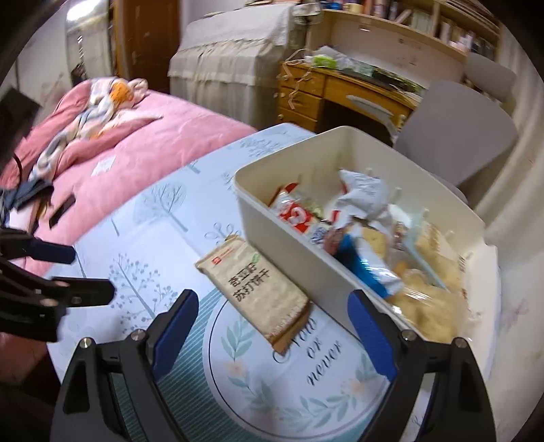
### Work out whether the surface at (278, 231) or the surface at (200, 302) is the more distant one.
surface at (200, 302)

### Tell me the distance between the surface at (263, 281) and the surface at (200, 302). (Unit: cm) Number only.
7.1

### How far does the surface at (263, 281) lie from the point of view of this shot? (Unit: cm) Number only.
20.6

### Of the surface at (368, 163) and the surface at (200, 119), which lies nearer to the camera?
surface at (368, 163)

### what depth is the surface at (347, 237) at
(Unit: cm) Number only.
18.0

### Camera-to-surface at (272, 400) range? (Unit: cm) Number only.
14.7

